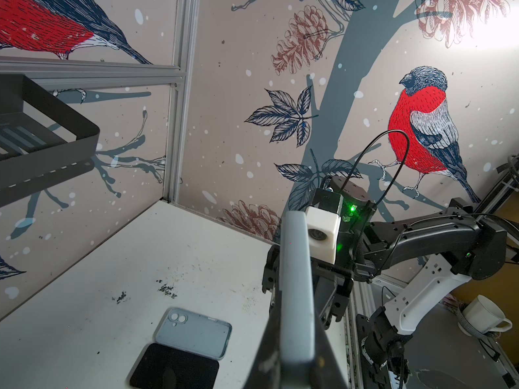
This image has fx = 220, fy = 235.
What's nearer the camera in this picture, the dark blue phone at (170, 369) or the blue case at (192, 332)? The dark blue phone.
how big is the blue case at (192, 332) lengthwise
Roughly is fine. About 6 inches.
